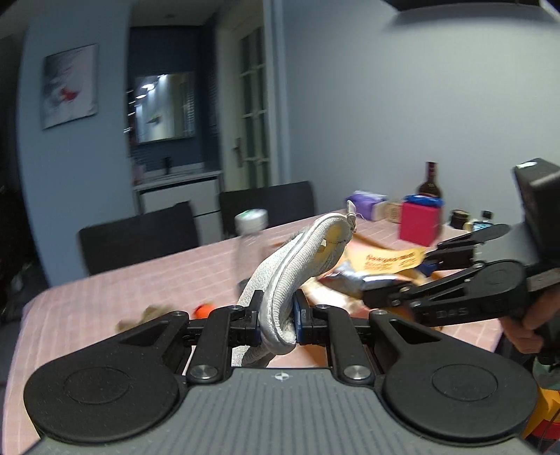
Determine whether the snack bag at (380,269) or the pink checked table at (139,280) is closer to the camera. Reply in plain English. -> For the snack bag at (380,269) versus the pink checked table at (139,280), closer to the camera is the snack bag.
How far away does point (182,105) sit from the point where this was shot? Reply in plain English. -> From the viewpoint of this photo, point (182,105) is 231.8 cm away.
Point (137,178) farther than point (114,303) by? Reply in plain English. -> With point (114,303) set to zero depth, point (137,178) sits at 164.8 cm.
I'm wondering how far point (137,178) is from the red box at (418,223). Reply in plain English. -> The real-world distance between the red box at (418,223) and point (137,178) is approximately 232.8 cm.
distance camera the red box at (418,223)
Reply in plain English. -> From the lens, the red box at (418,223) is about 73.6 cm away.
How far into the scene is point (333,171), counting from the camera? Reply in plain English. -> The camera is separated from point (333,171) by 123.2 cm.
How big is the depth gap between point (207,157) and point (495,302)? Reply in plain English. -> Along the optical axis, point (207,157) is offset behind point (495,302) by 238.5 cm.
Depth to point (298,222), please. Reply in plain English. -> Point (298,222) lies at roughly 100.9 cm from the camera.
